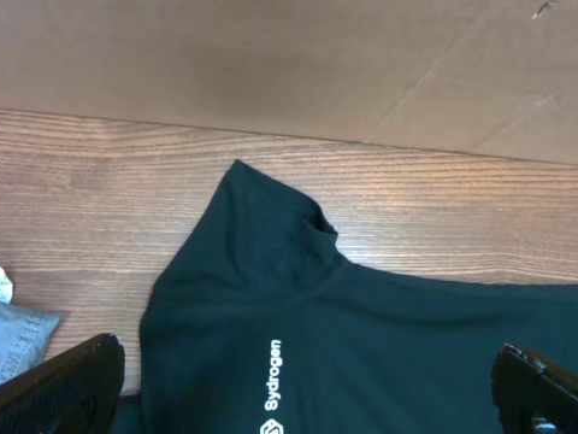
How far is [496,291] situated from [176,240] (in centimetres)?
37.0

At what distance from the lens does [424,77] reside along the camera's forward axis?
0.342m

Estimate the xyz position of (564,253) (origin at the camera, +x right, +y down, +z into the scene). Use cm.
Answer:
(35.7, 4.8, 48.3)

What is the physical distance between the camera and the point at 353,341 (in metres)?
0.407

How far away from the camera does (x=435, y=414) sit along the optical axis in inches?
15.67

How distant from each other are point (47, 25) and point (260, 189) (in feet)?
0.756

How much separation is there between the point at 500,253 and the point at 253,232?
0.304m

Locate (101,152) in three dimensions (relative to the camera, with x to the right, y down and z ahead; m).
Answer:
(-0.197, -0.068, 0.423)

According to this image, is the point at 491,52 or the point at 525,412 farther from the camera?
the point at 491,52

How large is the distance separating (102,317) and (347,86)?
1.033ft

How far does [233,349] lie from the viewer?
1.264 ft

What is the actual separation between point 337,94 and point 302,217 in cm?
13.5

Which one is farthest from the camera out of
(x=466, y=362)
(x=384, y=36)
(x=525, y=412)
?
(x=466, y=362)

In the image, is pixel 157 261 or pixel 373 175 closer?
pixel 157 261

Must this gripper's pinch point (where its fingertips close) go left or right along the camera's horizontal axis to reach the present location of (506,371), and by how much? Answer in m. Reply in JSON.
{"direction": "right", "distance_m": 0.046}

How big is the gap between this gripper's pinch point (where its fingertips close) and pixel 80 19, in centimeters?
30.0

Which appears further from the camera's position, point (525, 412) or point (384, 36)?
point (384, 36)

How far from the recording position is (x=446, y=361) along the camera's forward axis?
41.6 cm

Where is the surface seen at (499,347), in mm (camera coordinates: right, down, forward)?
(240, 149, 431)

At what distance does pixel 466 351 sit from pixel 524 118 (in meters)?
0.263

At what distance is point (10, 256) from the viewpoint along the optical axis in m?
0.379

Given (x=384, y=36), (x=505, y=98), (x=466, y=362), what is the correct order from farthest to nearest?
(x=466, y=362)
(x=505, y=98)
(x=384, y=36)

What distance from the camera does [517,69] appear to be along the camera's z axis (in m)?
0.323

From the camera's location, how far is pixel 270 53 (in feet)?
1.035

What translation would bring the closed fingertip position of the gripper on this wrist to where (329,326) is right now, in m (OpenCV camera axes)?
(0.038, 0.080, 0.312)

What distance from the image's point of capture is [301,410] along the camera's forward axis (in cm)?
37.9

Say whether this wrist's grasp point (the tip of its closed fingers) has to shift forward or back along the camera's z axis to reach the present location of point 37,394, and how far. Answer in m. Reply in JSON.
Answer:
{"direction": "back", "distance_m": 0.026}
